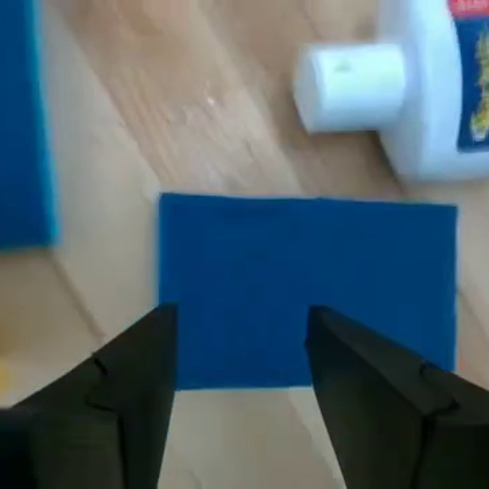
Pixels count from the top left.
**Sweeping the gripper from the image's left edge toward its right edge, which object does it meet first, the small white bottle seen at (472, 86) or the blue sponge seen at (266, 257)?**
the blue sponge

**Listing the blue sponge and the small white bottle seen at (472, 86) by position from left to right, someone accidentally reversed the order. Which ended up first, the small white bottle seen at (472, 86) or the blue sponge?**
the small white bottle

